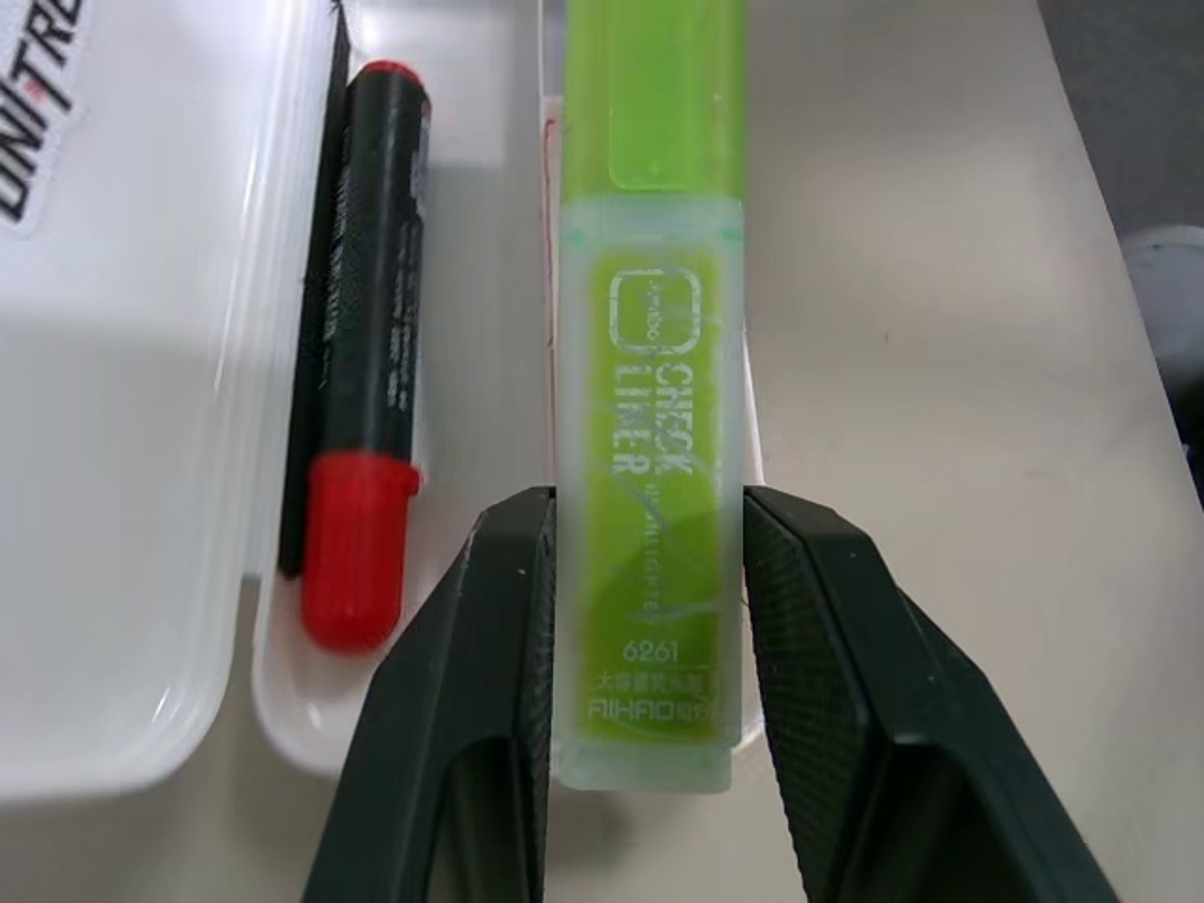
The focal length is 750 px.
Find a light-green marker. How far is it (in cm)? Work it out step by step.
Location: (655, 379)
Endpoints: (557, 395), (743, 396)
Size in pixels = sqrt((743 - 557)^2 + (396 - 395)^2) = 186 px
True size: about 2.4 cm
Distance = focal length * true size / size in pixels = 750 * 2.4 / 186 = 9.7 cm
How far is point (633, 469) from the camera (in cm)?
9.5
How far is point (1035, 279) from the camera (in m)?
0.175
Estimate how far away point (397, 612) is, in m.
0.127
